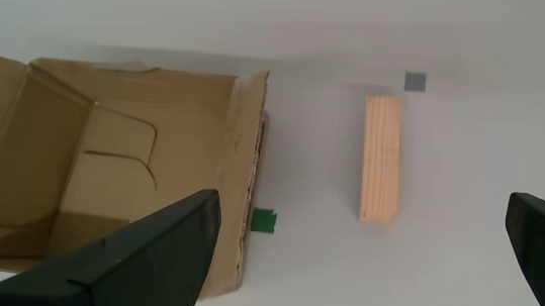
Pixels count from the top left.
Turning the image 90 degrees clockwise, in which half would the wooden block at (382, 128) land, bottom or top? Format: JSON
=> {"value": "bottom"}
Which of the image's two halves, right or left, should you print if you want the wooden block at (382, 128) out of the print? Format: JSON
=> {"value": "left"}
